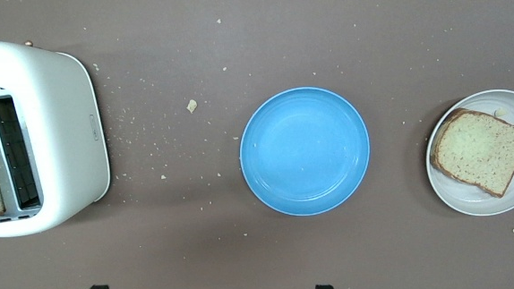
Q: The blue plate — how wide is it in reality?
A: 0.198 meters.
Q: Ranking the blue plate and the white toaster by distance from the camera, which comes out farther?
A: The blue plate.
